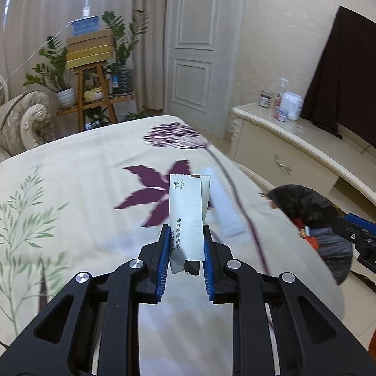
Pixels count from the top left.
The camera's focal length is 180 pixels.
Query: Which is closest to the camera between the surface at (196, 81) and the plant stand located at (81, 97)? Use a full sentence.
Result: Of the plant stand located at (81, 97) and the surface at (196, 81), the one nearer the lens is the plant stand located at (81, 97).
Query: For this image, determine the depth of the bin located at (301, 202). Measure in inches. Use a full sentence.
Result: From the viewpoint of this photo, the bin located at (301, 202) is 15.4 in away.
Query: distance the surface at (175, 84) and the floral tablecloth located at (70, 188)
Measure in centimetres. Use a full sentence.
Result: Between the surface at (175, 84) and the floral tablecloth located at (70, 188), the distance is 191.8 cm.
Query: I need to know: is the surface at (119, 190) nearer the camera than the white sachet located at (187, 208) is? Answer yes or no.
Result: no
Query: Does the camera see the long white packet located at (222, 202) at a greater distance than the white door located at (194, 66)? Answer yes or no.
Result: no
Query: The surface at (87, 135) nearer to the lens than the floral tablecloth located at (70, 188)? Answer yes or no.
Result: no
